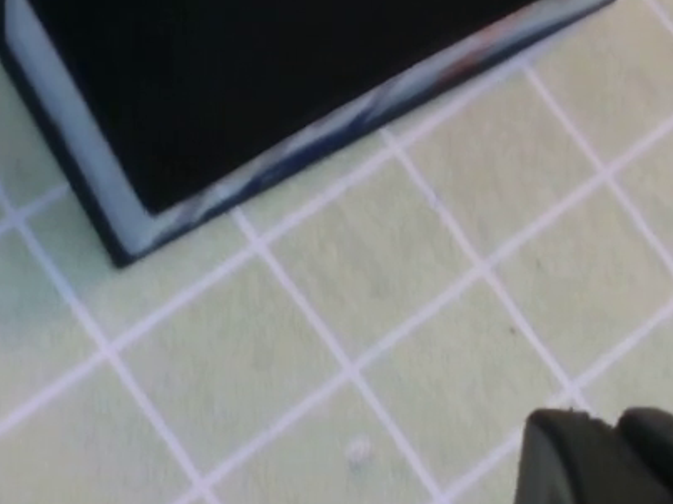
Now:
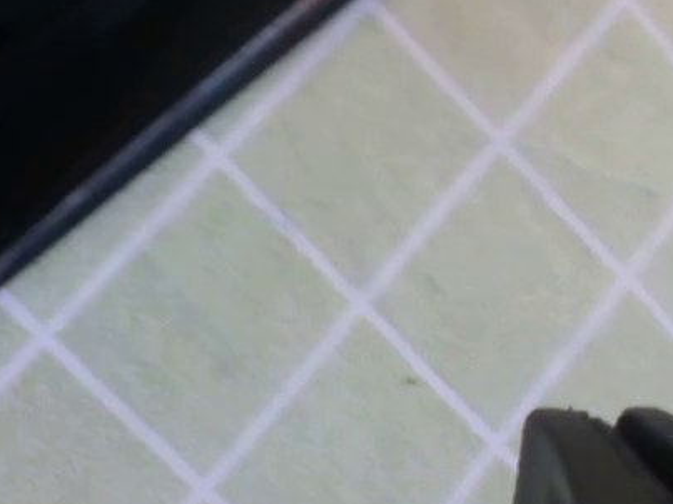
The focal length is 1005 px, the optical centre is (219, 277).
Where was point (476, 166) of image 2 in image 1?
[584, 188]
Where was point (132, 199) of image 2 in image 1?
[332, 165]
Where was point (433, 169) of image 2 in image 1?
[550, 184]
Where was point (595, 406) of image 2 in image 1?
[653, 380]
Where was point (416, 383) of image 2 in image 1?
[516, 332]
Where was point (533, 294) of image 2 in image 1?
[615, 288]
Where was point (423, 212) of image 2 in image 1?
[539, 213]
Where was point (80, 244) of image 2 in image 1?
[292, 188]
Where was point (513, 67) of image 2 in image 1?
[622, 124]
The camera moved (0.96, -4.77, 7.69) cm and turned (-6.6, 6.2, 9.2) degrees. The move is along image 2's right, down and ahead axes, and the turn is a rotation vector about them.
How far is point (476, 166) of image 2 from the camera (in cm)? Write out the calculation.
In image 1: (584, 188)
Lens distortion: small
Without the rotation = (584, 188) rotated by (6.6, -6.2, -9.2) degrees = (444, 26)
Parallax in y = 26 - 166 = -140 px
Pixels from centre = 26 - 277 = -251 px
Depth = (focal length × move down - pixels from centre × move ahead) / parallax = (1005 × (-4.77) - (-251) × 7.69) / (-140) = (-4793.85 - (-1930.19)) / (-140) = -2863.66 / (-140) = 20.5 cm
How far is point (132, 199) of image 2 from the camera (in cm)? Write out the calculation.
In image 1: (332, 165)
Lens distortion: small
Without the rotation = (332, 165) rotated by (6.6, -6.2, -9.2) degrees = (195, 39)
Parallax in y = 39 - 199 = -160 px
Pixels from centre = 39 - 277 = -238 px
Depth = (focal length × move down - pixels from centre × move ahead) / parallax = (1005 × (-4.77) - (-238) × 7.69) / (-160) = (-4793.85 - (-1830.22)) / (-160) = -2963.63 / (-160) = 18.5 cm
